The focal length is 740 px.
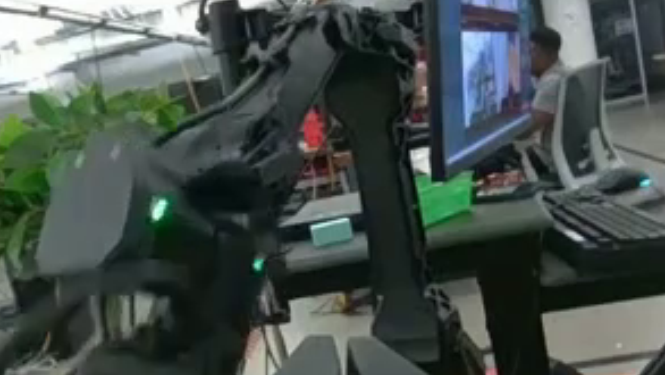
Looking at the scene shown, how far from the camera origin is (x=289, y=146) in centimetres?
43.1

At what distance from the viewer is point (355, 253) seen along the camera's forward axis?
106.9cm

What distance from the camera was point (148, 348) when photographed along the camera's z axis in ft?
1.13

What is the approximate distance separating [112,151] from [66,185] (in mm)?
31

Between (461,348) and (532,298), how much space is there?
15.87 inches

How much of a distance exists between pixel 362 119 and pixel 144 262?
1.079 ft

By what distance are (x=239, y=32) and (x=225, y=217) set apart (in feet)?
2.56

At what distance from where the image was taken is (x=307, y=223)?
1.17 metres

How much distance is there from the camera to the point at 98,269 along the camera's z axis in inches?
12.51

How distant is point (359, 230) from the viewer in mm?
1164

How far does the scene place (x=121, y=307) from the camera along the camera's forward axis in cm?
33.5

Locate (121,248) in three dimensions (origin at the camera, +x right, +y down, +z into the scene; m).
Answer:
(-0.095, 0.027, 0.321)

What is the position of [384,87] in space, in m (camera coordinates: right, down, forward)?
(0.041, -0.081, 0.621)

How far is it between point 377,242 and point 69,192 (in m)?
0.34

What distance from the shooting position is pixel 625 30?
186.11 inches

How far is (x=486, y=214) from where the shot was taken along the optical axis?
1.10 m

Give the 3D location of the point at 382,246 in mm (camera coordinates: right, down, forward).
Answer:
(42, 53, 649)

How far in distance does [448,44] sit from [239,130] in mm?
511
